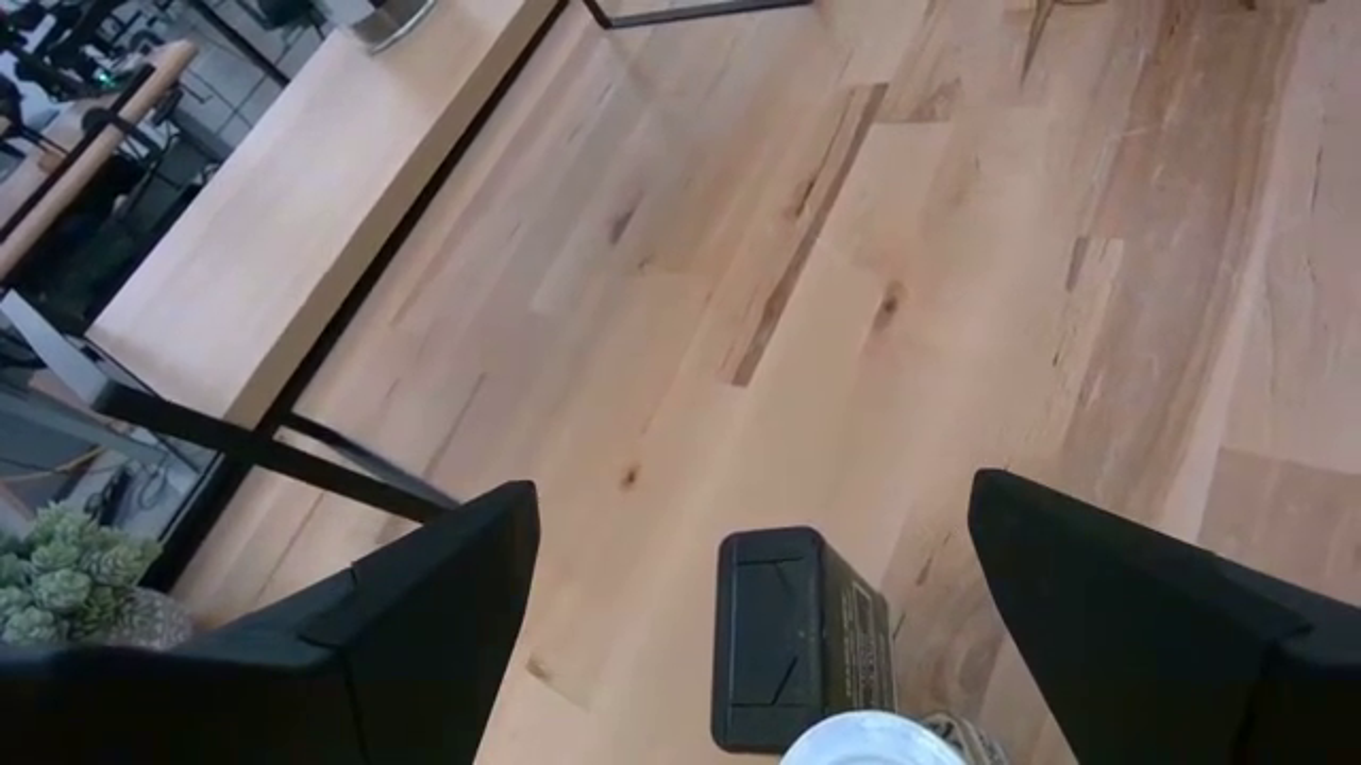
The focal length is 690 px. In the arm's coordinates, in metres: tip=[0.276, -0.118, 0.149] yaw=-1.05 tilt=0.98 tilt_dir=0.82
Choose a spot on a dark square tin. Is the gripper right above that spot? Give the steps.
Dark square tin: pixel (787, 636)
Spot straight below the gripper: (909, 675)
Error right in the image ≈ -0.018 m
Error up in the image ≈ -0.002 m
Image right, in the arm's axes = (cos(yaw), sin(yaw)) = (cos(-1.05), sin(-1.05)) = (0.498, -0.867)
Image up, in the arm's axes = (-sin(yaw), cos(yaw)) = (0.867, 0.498)
Move = error right × image right + error up × image up = -0.018 × (0.498, -0.867) + (-0.002) × (0.867, 0.498) = (-0.011, 0.015) m
Target = tip + move = (0.276, -0.118) + (-0.011, 0.015) = (0.265, -0.103) m
Distance to move = √((-0.011)² + 0.015²) = 0.019 m
Lined up (within 0.02 m)? 0.019 < 0.02, so yes
